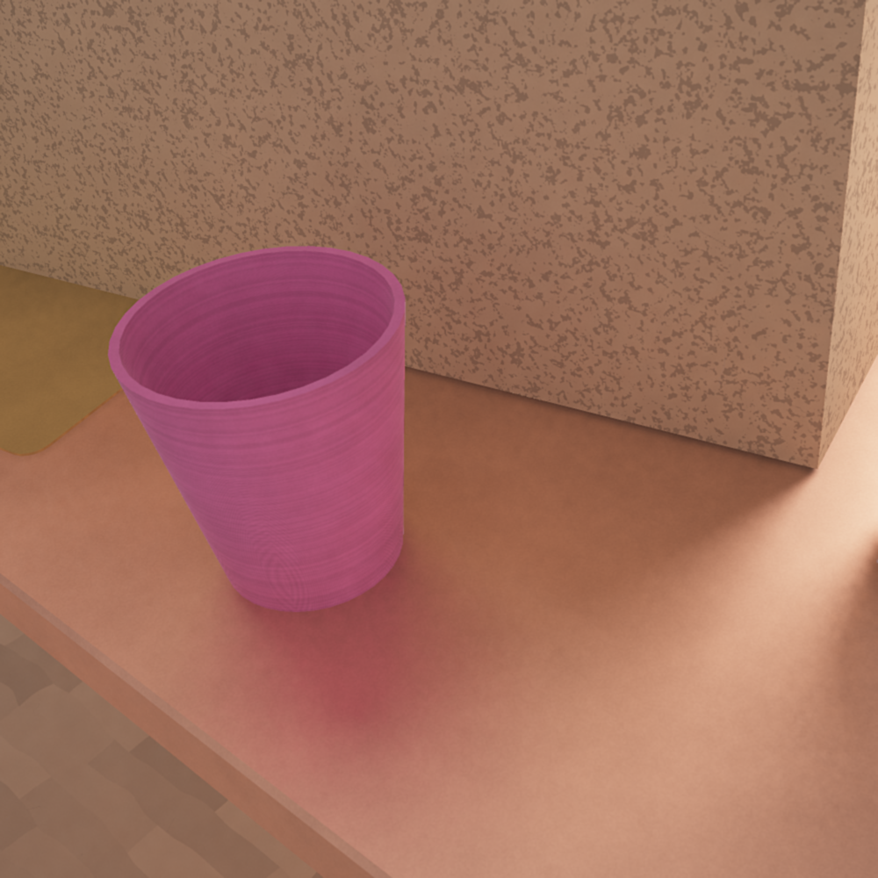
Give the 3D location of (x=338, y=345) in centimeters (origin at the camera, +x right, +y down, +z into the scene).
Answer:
(-3.2, -3.0, 37.0)

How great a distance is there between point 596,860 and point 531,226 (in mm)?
200

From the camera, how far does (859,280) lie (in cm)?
36.4

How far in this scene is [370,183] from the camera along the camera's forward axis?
41.0cm

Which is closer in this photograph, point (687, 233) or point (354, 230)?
point (687, 233)

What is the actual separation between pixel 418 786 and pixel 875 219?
22.2cm

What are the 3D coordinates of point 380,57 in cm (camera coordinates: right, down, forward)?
(-1.9, -12.3, 37.6)

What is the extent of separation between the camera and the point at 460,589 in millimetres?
358

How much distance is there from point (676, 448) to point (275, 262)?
14.9 cm

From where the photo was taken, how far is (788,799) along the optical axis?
0.287 m

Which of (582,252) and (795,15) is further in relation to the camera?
(582,252)

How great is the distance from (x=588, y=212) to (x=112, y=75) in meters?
0.202

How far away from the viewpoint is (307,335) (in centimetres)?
37.2

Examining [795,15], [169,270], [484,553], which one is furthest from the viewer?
[169,270]

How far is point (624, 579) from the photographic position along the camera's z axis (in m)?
0.353

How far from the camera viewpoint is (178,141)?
1.476 feet

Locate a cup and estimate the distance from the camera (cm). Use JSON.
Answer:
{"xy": [292, 454], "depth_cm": 31.0}

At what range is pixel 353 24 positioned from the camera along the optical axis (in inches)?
14.73
